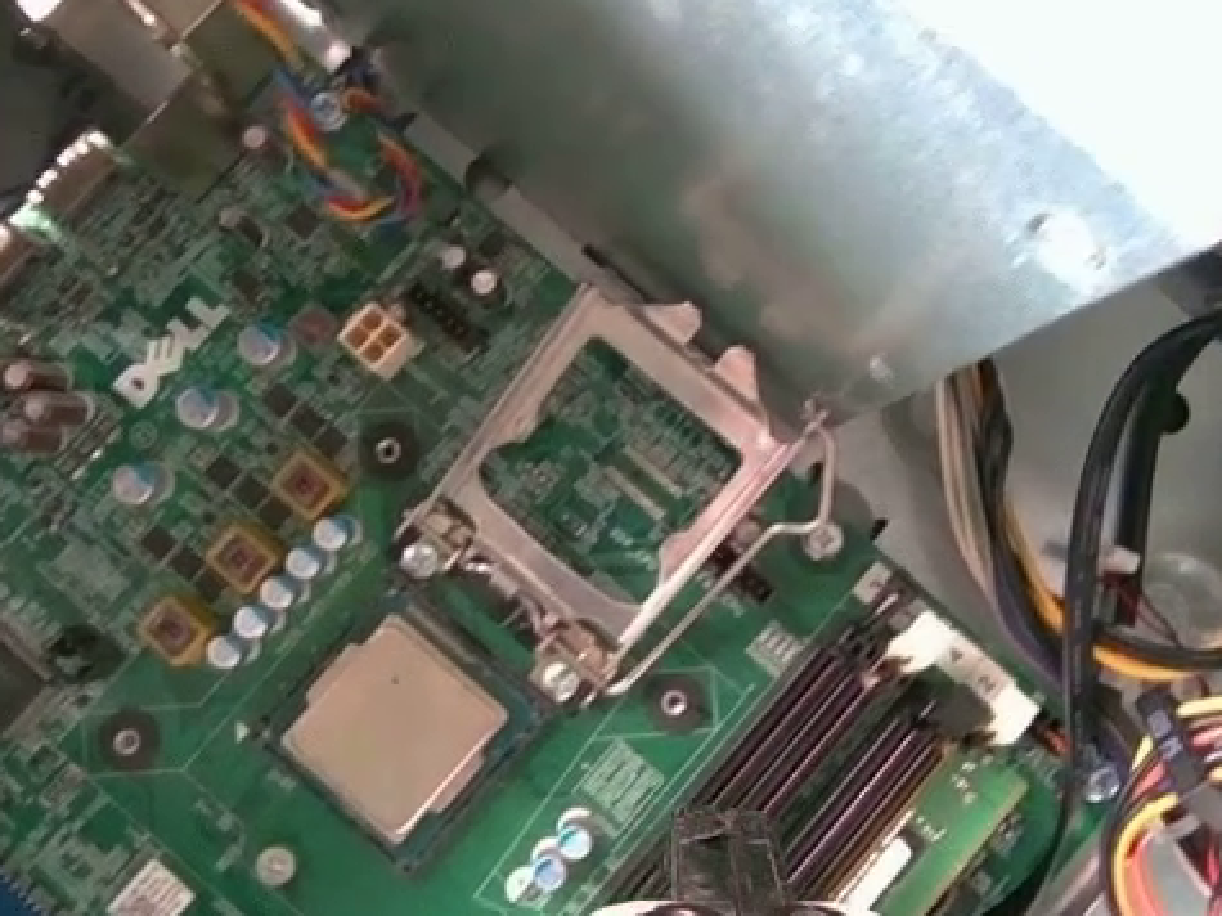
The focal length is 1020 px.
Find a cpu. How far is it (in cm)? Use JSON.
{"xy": [394, 726], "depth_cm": 19.3}
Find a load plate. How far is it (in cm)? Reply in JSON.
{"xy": [590, 467], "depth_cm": 20.6}
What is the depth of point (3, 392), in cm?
20.1
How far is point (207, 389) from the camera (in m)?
0.201
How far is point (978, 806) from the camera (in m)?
0.170
